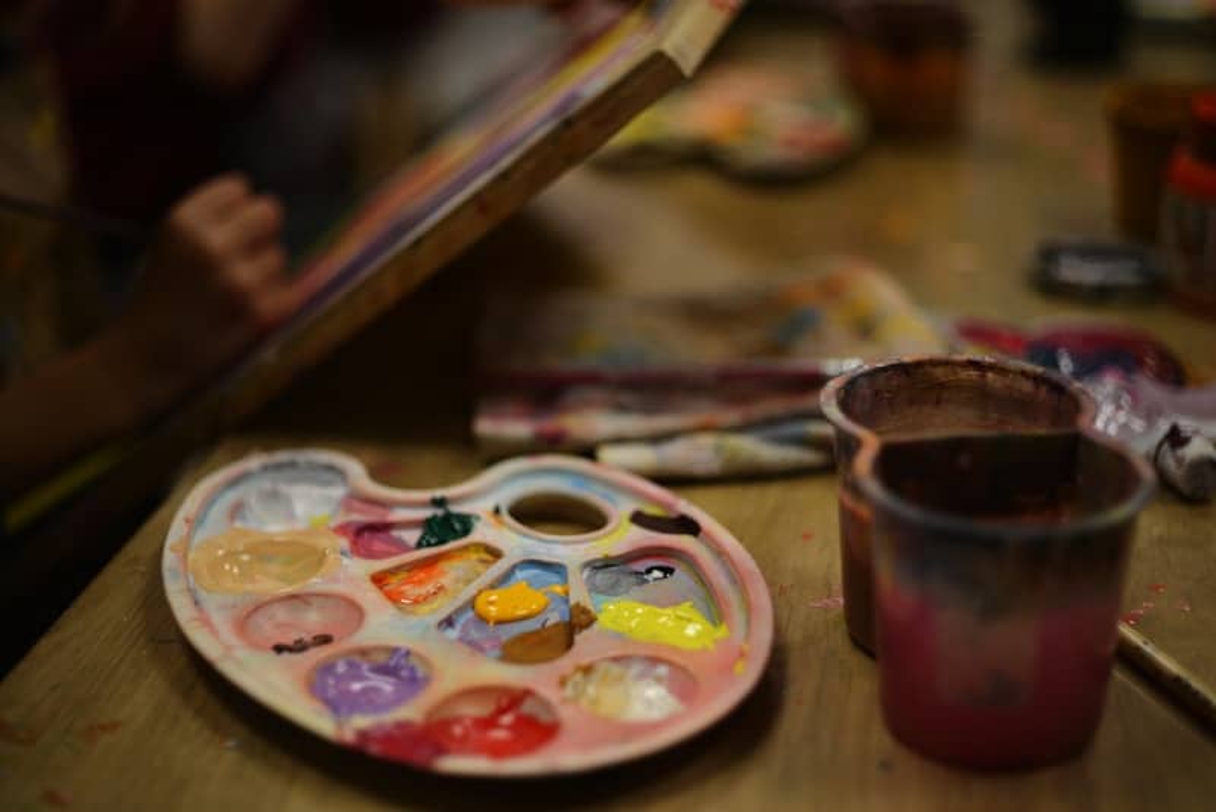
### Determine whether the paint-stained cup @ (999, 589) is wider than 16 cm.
no

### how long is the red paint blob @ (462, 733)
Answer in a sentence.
Tip to tip, the red paint blob @ (462, 733) measures about 6.6 cm.

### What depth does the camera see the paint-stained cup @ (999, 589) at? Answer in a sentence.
The distance between the lens and the paint-stained cup @ (999, 589) is 61.0 cm.

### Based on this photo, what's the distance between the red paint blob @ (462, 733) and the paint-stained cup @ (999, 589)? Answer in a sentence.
Taking depth into account, the red paint blob @ (462, 733) and the paint-stained cup @ (999, 589) are 17.9 cm apart.

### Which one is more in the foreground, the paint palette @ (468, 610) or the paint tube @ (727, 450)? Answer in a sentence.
In the comparison between the paint palette @ (468, 610) and the paint tube @ (727, 450), the closer to the camera is the paint palette.

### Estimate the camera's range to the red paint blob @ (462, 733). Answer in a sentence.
Along the camera's viewing axis, the red paint blob @ (462, 733) is 64.6 cm out.

